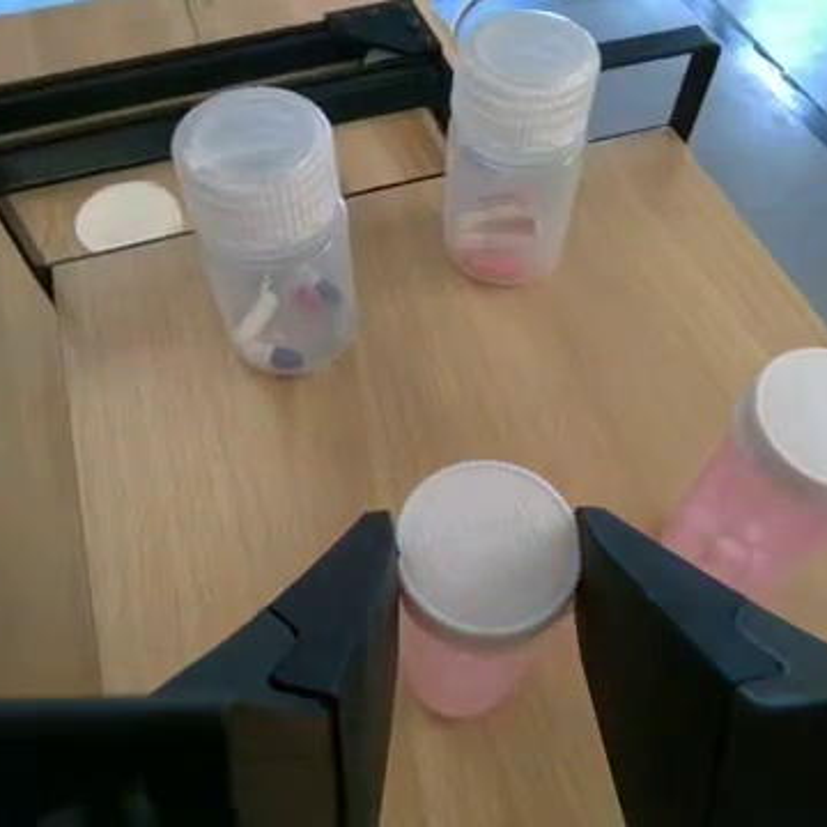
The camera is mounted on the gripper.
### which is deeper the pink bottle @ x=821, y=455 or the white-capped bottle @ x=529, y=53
the white-capped bottle

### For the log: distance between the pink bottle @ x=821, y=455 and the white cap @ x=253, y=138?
~12 centimeters

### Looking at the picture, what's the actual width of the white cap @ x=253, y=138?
~3 centimeters

